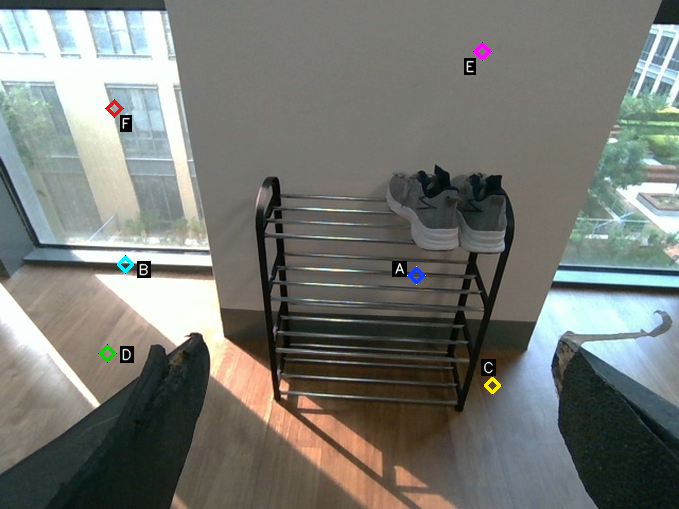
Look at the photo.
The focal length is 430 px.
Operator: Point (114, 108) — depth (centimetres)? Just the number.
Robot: 131
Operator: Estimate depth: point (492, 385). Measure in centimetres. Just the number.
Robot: 108
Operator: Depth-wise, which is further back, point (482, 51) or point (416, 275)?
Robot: point (416, 275)
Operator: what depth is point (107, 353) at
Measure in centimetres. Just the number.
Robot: 119
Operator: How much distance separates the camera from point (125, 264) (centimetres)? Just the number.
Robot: 155
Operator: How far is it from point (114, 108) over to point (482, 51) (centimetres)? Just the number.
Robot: 112
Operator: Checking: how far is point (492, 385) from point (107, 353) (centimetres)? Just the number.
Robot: 106
